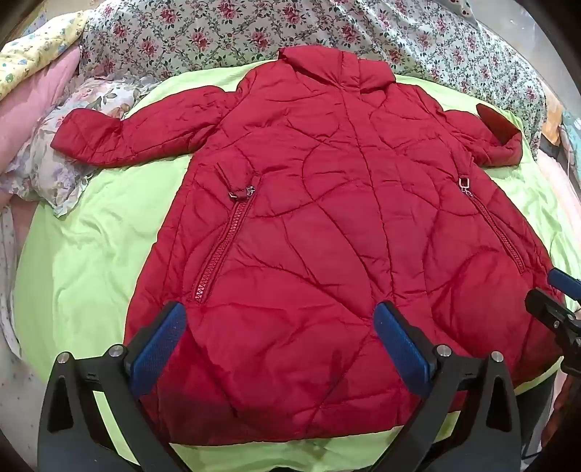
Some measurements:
What distance separates the spot at pixel column 179, row 77 from the camera (cm)? Reply in plain English. -> Measured from the camera, the spot at pixel column 179, row 77 is 41.3 centimeters away.
Kindly provide the distance between the red quilted coat at column 312, row 203 and the spot at pixel column 361, row 184. Report lengths in cm. Reply in plain English. -> Measured in 3D, the distance from the red quilted coat at column 312, row 203 to the spot at pixel column 361, row 184 is 7.1 centimeters.
Give me the direct distance from the spot at pixel column 465, row 220 to the spot at pixel column 105, row 274. Report lengths in cm. Reply in plain English. -> A string stretched from the spot at pixel column 465, row 220 to the spot at pixel column 105, row 274 would measure 48.0 centimeters.
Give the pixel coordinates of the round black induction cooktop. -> I don't see the round black induction cooktop anywhere in the frame.
